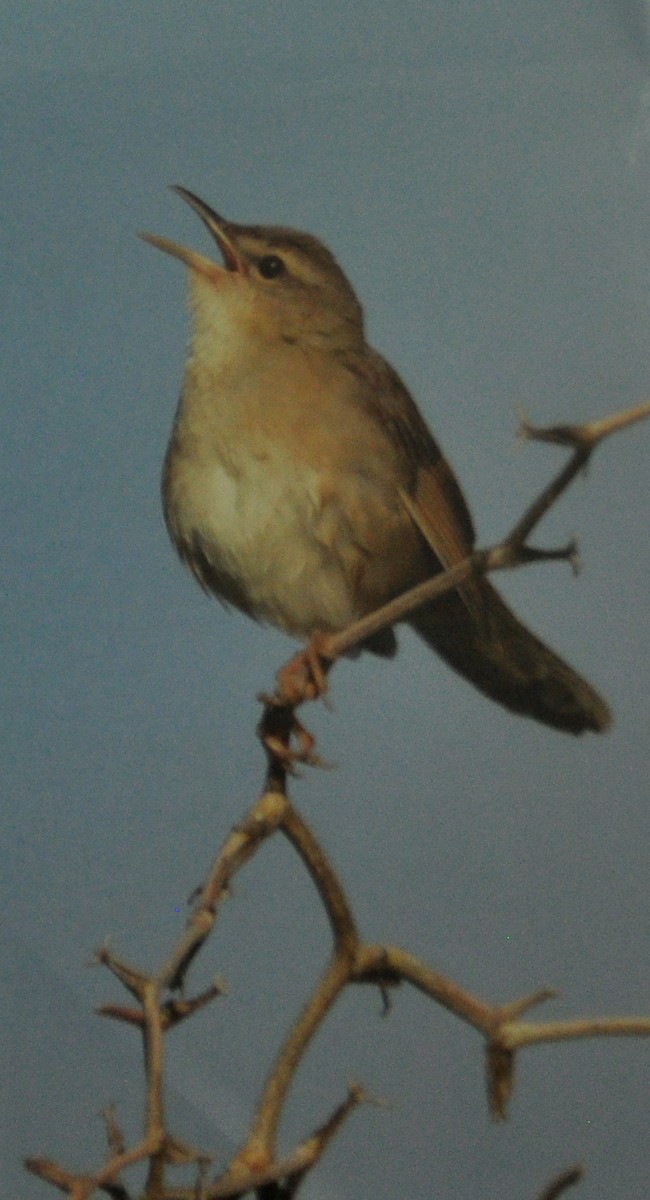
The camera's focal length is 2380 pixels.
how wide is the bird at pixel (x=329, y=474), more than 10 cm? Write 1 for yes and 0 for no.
0
